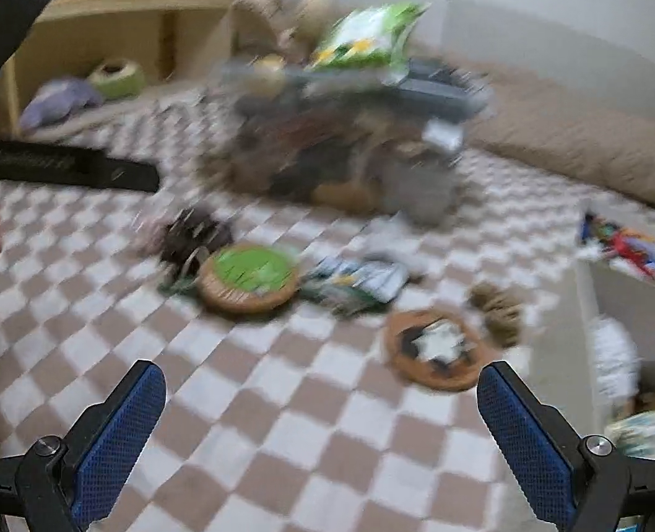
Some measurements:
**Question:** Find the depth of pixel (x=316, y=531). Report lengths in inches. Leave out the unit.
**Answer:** 7.3

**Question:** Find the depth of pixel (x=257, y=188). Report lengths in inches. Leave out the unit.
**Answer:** 22.3

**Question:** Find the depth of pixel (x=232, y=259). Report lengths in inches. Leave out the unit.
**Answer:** 14.5

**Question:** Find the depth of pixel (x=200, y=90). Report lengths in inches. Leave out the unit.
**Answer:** 35.8

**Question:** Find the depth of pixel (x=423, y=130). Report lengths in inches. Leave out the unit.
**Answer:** 18.0

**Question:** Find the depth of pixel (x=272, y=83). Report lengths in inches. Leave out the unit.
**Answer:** 18.0

